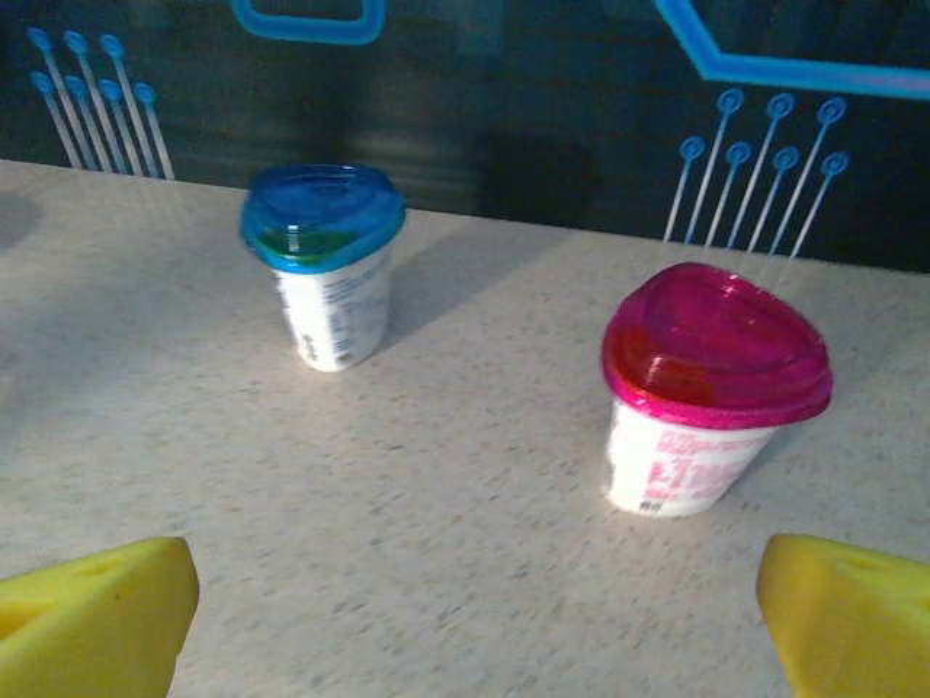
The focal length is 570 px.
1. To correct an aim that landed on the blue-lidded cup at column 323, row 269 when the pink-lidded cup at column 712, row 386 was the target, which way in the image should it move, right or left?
right
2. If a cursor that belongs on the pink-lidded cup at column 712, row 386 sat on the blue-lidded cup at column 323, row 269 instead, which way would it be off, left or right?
left
